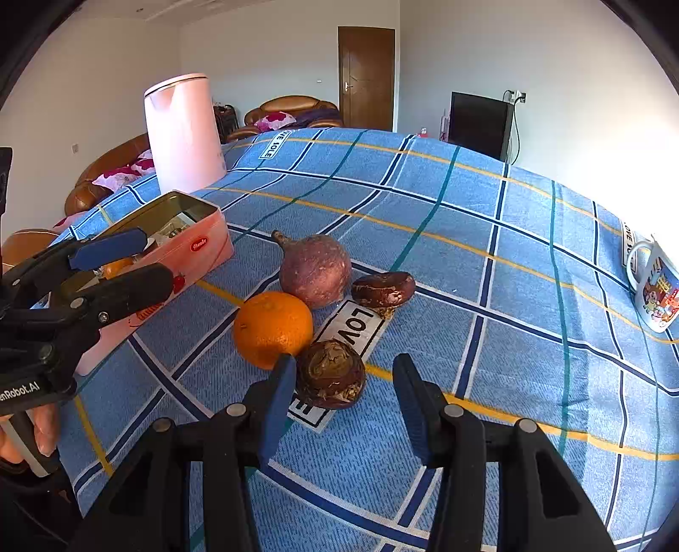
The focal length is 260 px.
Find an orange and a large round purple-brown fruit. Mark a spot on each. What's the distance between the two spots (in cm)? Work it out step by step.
Orange: at (274, 322), depth ≈ 13.1 cm
Large round purple-brown fruit: at (317, 265), depth ≈ 15.2 cm
Gap in the image plane ≈ 3.7 cm
Depth gap = 15.2 − 13.1 = 2.1 cm
Total distance = √(gap in the image plane² + depth gap²) = √(3.7² + 2.1²) = 4.3 cm
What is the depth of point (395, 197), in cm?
30.5
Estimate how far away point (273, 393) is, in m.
0.086
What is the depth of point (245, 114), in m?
3.242
